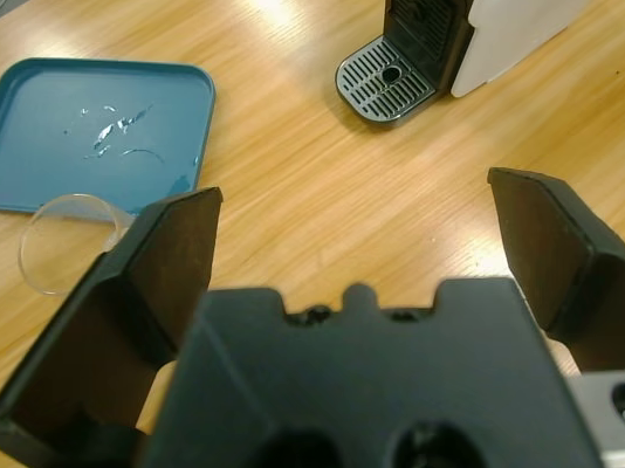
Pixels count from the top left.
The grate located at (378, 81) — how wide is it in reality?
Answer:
about 82 mm
